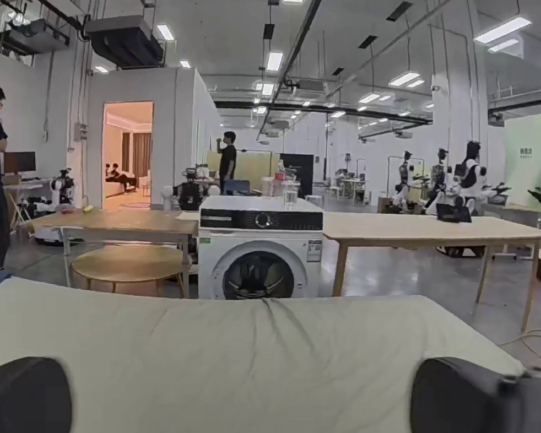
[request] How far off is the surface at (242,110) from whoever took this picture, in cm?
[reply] about 754.9 centimetres
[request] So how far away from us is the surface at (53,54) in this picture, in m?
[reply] about 4.679 metres
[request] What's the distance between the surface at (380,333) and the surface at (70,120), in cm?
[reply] about 629.5 centimetres
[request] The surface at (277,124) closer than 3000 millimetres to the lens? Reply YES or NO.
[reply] NO
